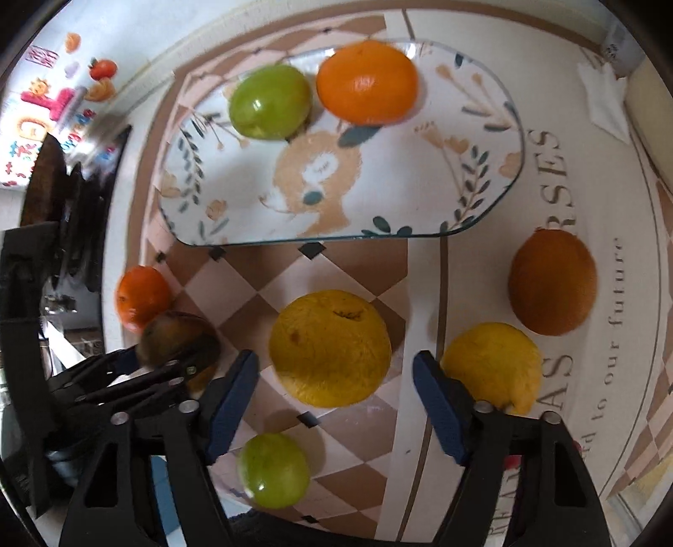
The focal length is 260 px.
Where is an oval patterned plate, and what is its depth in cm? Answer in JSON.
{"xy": [431, 173], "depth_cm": 13.8}
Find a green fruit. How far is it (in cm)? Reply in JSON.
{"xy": [269, 105], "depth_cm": 12.5}
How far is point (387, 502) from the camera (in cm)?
14.9
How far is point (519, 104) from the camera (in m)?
0.122
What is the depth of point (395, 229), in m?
0.127
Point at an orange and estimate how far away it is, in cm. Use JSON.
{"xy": [368, 84], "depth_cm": 10.7}
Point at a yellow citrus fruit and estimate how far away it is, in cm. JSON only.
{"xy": [330, 352], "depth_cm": 10.4}
